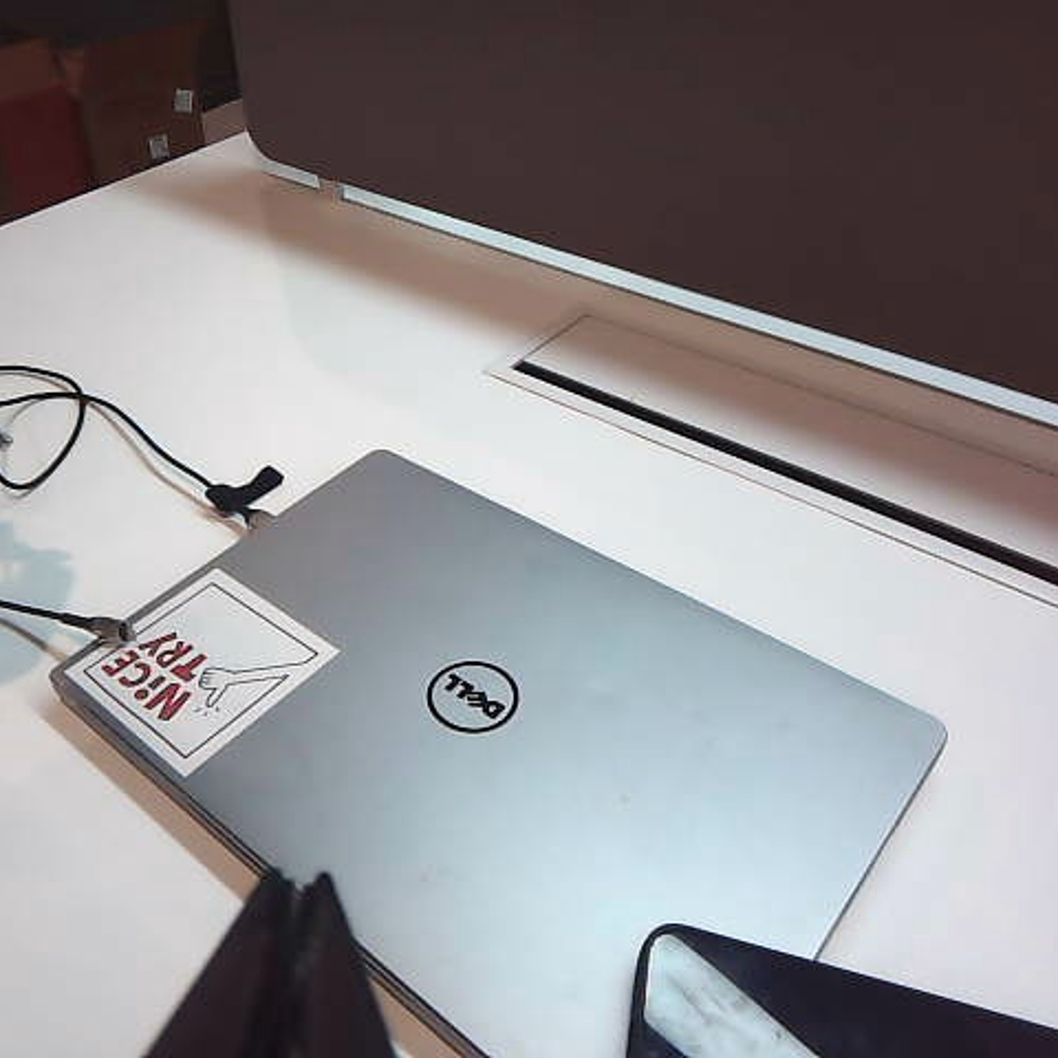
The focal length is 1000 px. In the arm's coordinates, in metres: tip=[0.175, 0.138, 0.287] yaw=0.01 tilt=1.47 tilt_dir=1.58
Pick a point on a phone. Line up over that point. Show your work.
Phone: pixel (715, 997)
Where the gripper would land: below the picture
Offset right in the picture ≈ 0.109 m
Offset up in the picture ≈ 0.118 m
Picture right, in the arm's axes = (cos(yaw), sin(yaw)) = (cos(0.01), sin(0.01)) = (1.000, 0.010)
Picture up, in the arm's axes = (-sin(yaw), cos(yaw)) = (-0.010, 1.000)
Move = offset right · picture right + offset up · picture up = 0.109 · (1.000, 0.010) + 0.118 · (-0.010, 1.000) = (0.108, 0.119) m
Target = tip + move = (0.175, 0.138) + (0.108, 0.119) = (0.283, 0.257) m
Length of the move = √(0.108² + 0.119²) = 0.161 m
Lined up to begin with (within 0.02 m)? 0.161 ≥ 0.02, so no
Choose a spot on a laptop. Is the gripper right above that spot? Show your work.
Laptop: pixel (538, 759)
Where the gripper would land: below the picture
Offset right in the picture ≈ 0.060 m
Offset up in the picture ≈ 0.217 m
Picture right, in the arm's axes = (cos(yaw), sin(yaw)) = (cos(0.01), sin(0.01)) = (1.000, 0.010)
Picture up, in the arm's axes = (-sin(yaw), cos(yaw)) = (-0.010, 1.000)
Move = offset right · picture right + offset up · picture up = 0.060 · (1.000, 0.010) + 0.217 · (-0.010, 1.000) = (0.058, 0.218) m
Target = tip + move = (0.175, 0.138) + (0.058, 0.218) = (0.233, 0.356) m
Length of the move = √(0.058² + 0.218²) = 0.226 m
Lined up (within 0.02 m)? 0.226 ≥ 0.02, so no
